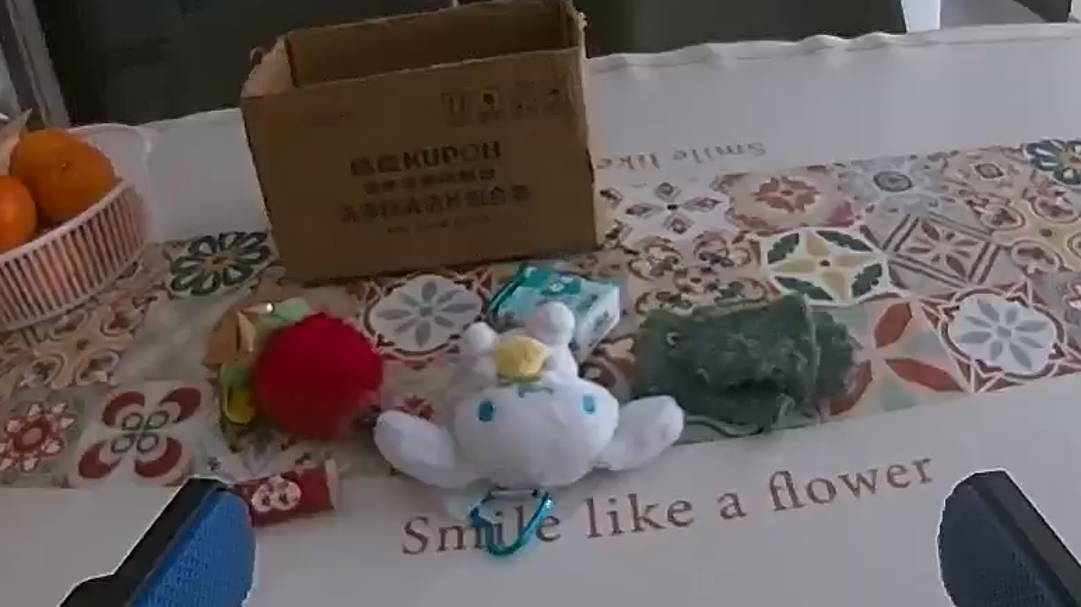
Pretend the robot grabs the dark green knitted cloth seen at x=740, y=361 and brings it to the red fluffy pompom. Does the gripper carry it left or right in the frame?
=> left
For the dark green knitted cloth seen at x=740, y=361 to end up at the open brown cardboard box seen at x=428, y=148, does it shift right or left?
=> left
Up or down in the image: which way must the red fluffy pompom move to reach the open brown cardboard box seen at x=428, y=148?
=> up
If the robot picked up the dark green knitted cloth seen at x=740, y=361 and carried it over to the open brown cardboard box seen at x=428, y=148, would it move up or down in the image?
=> up
